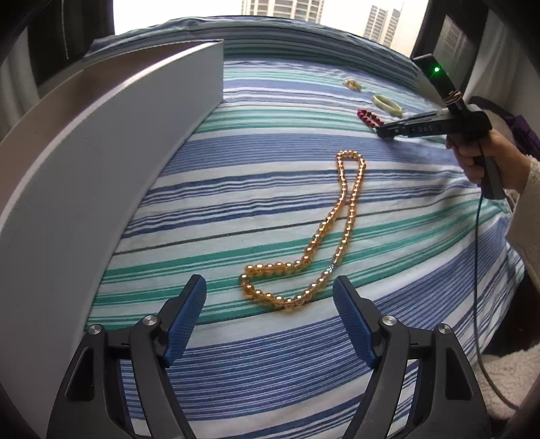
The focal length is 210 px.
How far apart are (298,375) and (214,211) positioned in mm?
136

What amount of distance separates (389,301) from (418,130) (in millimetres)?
213

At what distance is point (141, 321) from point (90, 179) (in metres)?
0.094

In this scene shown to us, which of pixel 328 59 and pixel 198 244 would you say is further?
pixel 328 59

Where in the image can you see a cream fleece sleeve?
(527, 216)

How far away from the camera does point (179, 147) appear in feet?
0.655

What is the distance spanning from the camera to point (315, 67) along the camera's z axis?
1.424 feet

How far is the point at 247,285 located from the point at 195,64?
21.6cm

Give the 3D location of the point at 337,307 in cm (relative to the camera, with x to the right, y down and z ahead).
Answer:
(3.8, 4.6, 10.5)

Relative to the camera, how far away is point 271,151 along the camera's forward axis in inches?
8.34

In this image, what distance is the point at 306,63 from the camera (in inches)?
17.18

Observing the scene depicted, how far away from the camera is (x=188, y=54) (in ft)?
0.454

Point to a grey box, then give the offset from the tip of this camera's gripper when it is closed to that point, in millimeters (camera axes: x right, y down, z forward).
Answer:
(111,142), offset (-104, -89, -28)

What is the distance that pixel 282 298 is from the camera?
13.2 cm

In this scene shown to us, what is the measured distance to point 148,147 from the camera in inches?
5.81

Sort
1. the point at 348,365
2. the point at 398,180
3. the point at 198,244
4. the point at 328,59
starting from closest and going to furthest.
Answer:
the point at 348,365
the point at 198,244
the point at 398,180
the point at 328,59

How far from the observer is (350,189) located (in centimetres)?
19.5

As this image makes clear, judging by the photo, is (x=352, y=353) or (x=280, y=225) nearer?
(x=352, y=353)

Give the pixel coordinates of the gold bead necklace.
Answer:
(324,233)

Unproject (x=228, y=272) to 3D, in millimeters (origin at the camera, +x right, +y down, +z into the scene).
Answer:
(-28, 33, 139)
